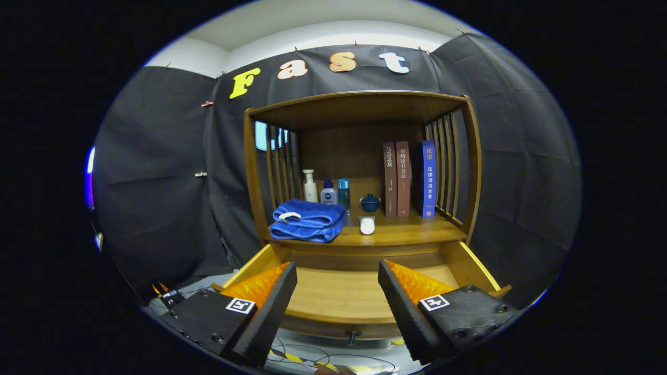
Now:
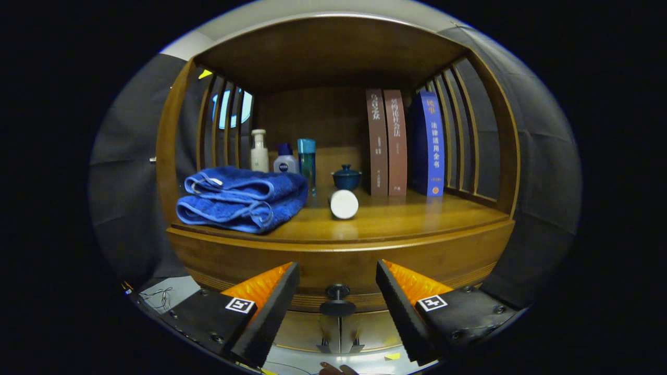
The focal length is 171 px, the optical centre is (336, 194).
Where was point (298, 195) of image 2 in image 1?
[341, 218]
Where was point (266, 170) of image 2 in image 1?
[315, 198]
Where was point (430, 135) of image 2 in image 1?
[426, 176]
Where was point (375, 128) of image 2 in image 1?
[389, 173]
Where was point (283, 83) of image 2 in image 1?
[319, 126]
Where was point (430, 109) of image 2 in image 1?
[428, 156]
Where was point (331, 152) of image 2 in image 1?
[358, 181]
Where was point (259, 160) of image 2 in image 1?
[311, 192]
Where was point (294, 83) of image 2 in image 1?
[328, 126]
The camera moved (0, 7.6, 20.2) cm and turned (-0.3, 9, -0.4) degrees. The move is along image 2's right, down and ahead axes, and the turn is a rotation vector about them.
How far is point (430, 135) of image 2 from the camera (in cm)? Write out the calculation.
Same point in image 1: (426, 176)
Lens distortion: too large to triangulate
Estimated depth ≈ 29.2 cm
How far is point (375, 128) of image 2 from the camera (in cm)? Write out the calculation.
Same point in image 1: (389, 173)
Lens distortion: too large to triangulate
Estimated depth ≈ 31.2 cm
